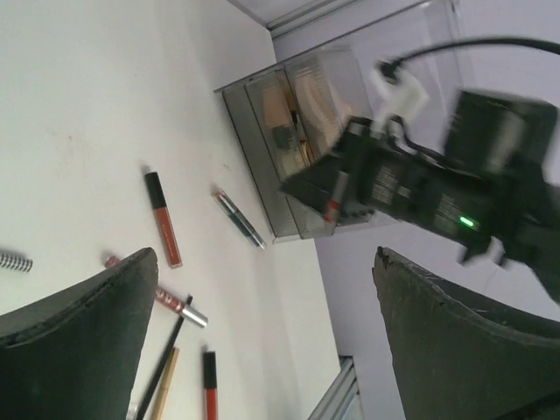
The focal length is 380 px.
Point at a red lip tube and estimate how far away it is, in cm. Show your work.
Location: (151, 177)
Edge pixels: (150, 172), (176, 267)
Apparent size = √((176 − 150)² + (267 − 172)²) = 98 px
True size ≈ 10.3 cm
Depth = focal length × true size ÷ apparent size = 380 × 10.3 ÷ 98 = 39.9 cm
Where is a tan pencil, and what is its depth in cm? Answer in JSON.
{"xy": [159, 402], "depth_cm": 35.4}
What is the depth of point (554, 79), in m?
0.600
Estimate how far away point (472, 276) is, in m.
0.686
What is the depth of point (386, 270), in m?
0.133
